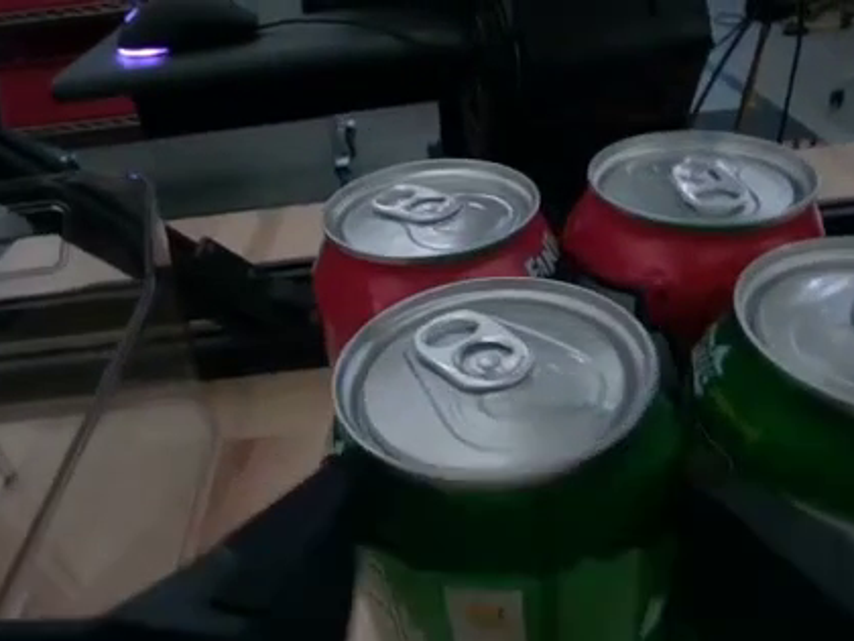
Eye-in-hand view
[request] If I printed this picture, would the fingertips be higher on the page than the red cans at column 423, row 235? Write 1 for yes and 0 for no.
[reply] 0
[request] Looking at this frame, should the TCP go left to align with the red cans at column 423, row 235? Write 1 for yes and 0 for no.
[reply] 1
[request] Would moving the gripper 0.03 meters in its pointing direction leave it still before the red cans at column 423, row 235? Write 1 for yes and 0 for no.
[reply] 1
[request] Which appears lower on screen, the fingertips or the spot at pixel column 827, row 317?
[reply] the fingertips
